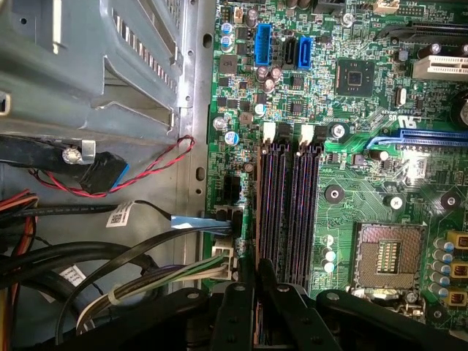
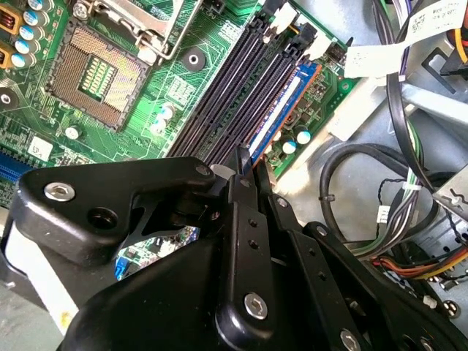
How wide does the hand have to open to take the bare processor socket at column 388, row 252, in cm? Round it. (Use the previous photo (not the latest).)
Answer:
~4 centimeters
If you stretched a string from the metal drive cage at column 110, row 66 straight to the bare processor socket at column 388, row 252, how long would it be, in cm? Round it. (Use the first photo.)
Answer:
~19 centimeters
